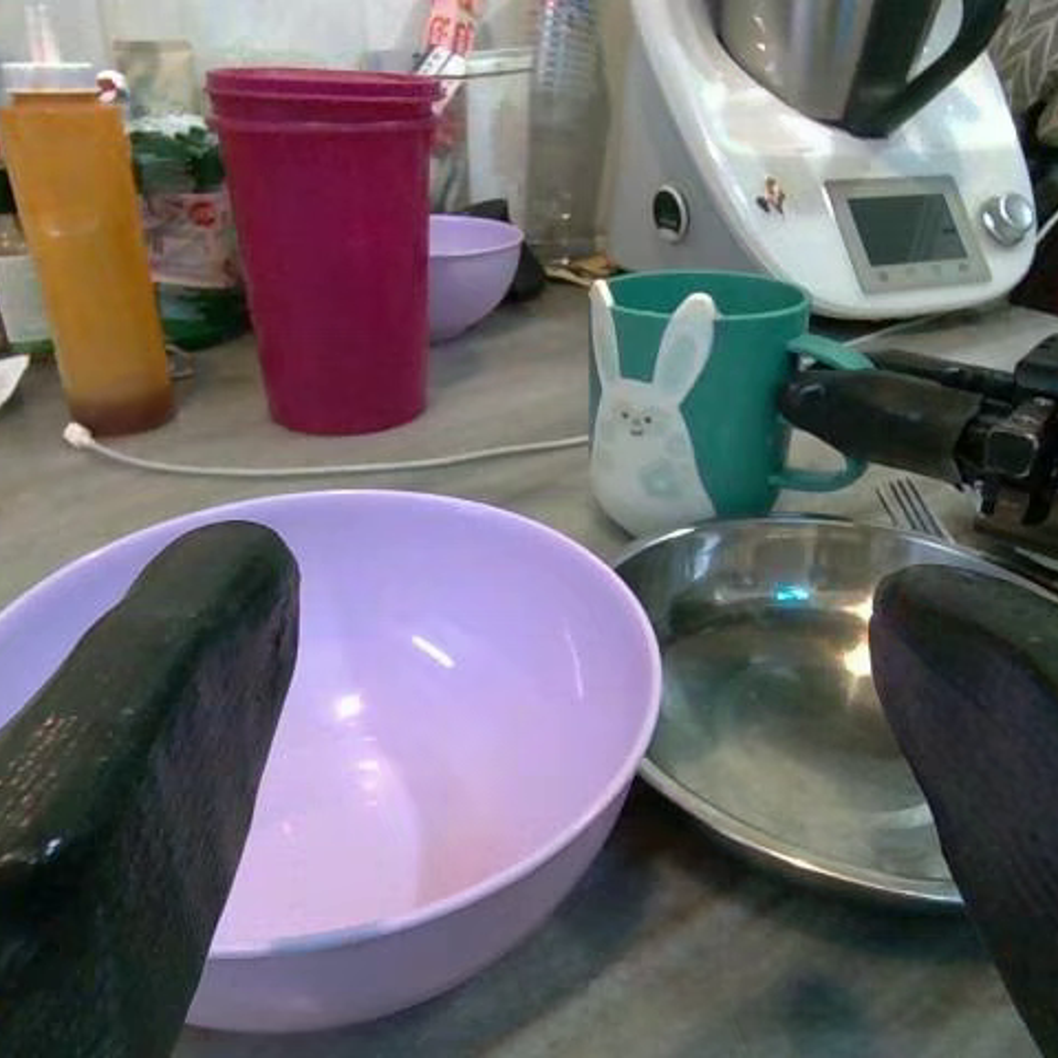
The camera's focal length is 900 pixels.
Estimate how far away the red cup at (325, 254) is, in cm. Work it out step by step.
Actual size ≈ 14.4 cm
Edge pixels: (324, 123), (327, 434)
Size in the image = √((327 - 324)² + (434 - 123)²) = 311 px
Depth = focal length × actual size / size in the image = 900 × 14.4 / 311 = 41.7 cm
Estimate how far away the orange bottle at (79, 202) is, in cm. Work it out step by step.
Actual size ≈ 16.6 cm
Edge pixels: (44, 62), (137, 431)
Size in the image = √((137 - 44)² + (431 - 62)²) = 381 px
Depth = focal length × actual size / size in the image = 900 × 16.6 / 381 = 39.2 cm
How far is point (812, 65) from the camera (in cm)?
62.9
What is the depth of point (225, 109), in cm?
38.7
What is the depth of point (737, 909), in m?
0.211
